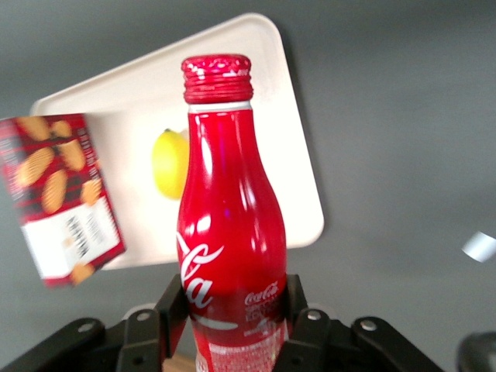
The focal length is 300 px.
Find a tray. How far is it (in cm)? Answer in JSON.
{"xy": [133, 101], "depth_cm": 39.7}
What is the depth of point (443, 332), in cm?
36.0
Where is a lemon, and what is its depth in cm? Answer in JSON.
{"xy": [171, 146], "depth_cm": 34.7}
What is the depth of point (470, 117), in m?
0.300
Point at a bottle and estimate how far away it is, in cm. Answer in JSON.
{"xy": [231, 235], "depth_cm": 11.5}
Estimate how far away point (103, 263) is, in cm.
41.9
